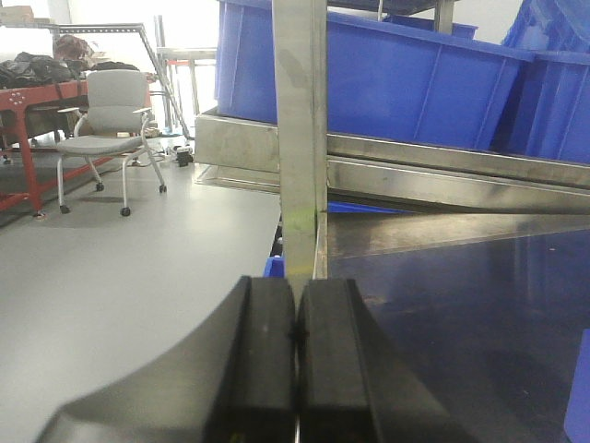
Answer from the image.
**Which is the more distant of the point at column 111, row 85 and the point at column 439, row 426?**
That's the point at column 111, row 85.

**does the point at column 76, row 324 exceed 65 cm in distance from the camera
Yes or no?**
Yes.

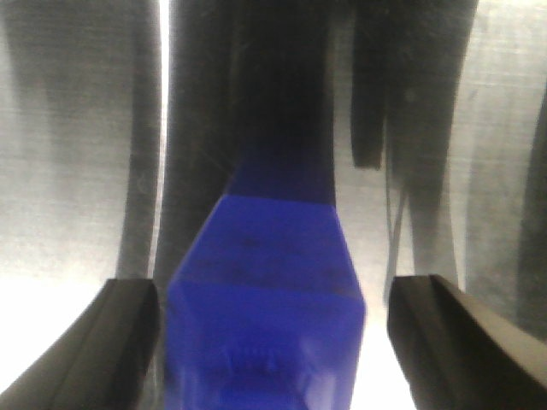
**Which is the more distant of the point at column 147, row 320 and the point at column 442, row 124?**
That's the point at column 442, row 124.

**does the point at column 312, row 195 exceed 30 cm in distance from the camera
Yes or no?**
No.

